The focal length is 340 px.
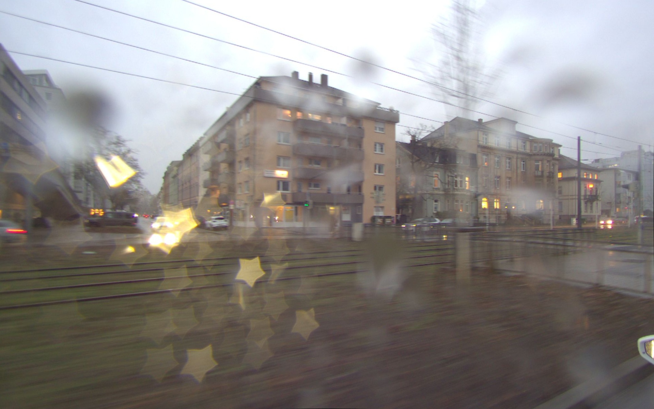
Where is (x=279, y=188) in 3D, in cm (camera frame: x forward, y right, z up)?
(3952, -588, 207)

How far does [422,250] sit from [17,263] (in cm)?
1371

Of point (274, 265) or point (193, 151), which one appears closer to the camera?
point (274, 265)

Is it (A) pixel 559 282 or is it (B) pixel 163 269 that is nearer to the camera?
(A) pixel 559 282

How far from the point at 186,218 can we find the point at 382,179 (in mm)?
29803

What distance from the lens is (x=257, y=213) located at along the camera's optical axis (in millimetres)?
38343

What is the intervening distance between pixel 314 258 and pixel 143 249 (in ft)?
24.2

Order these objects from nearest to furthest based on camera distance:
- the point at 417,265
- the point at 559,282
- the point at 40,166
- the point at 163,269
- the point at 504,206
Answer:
the point at 559,282
the point at 163,269
the point at 417,265
the point at 40,166
the point at 504,206

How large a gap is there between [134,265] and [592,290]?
37.4ft

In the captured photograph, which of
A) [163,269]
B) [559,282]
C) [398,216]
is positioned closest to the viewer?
[559,282]

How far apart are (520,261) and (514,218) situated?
6039 centimetres

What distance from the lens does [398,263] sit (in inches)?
413

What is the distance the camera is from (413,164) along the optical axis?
2114 inches

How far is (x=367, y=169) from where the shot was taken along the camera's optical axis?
44.3 meters

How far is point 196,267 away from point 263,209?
30.9 m

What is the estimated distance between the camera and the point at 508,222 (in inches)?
2249

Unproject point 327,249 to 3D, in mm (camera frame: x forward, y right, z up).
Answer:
(14493, -80, -1759)

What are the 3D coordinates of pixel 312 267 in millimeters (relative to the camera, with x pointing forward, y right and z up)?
(9720, -490, -1673)

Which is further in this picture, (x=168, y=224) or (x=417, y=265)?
(x=168, y=224)

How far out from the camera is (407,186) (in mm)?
54805

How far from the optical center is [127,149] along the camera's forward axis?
34760mm

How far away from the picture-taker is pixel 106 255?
472 inches

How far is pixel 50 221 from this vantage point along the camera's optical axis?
37975 mm
